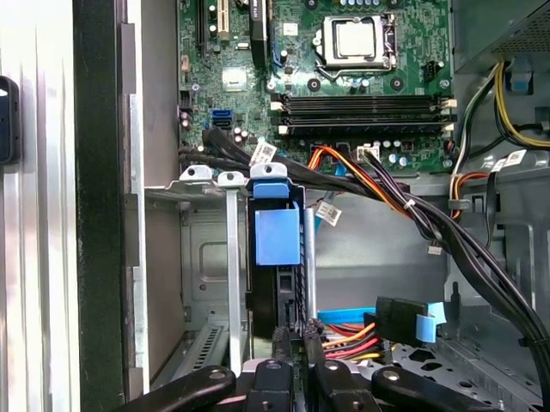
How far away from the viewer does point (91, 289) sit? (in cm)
The camera is 14.1cm from point (91, 289).
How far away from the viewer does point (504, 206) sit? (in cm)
The camera is 23.9cm from point (504, 206).
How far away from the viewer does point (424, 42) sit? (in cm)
The camera is 30.4cm from point (424, 42).
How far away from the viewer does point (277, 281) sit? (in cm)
The camera is 16.4cm from point (277, 281).
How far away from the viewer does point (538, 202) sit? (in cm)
The camera is 20.9cm from point (538, 202).
